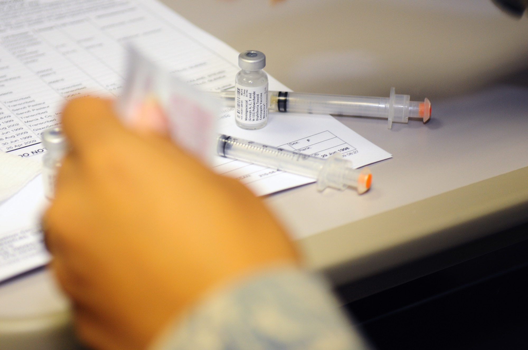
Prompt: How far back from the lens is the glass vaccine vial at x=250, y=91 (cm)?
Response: Approximately 31.6 centimeters.

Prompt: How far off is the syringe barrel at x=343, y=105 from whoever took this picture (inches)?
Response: Somewhere near 13.0 inches.

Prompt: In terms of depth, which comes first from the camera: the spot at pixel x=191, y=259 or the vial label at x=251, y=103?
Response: It looks like the spot at pixel x=191, y=259 is nearer.

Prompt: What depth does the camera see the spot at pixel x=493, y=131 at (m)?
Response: Maybe 0.319 meters.

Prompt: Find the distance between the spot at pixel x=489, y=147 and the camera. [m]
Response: 0.309 meters.

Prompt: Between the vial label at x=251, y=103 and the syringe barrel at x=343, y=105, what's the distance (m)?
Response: About 0.044 meters apart.

